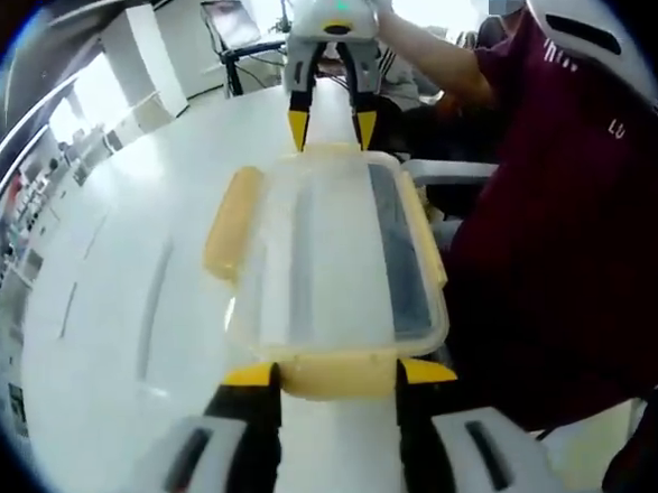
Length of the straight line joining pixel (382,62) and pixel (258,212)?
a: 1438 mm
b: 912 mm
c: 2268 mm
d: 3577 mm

b

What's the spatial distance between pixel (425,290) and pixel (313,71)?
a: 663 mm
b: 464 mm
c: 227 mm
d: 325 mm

c

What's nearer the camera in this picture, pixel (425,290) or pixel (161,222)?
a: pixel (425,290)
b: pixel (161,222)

a

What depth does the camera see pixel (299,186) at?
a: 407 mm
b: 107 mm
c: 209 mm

c

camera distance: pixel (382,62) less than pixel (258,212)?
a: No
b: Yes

a

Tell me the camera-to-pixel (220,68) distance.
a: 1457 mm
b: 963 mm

a

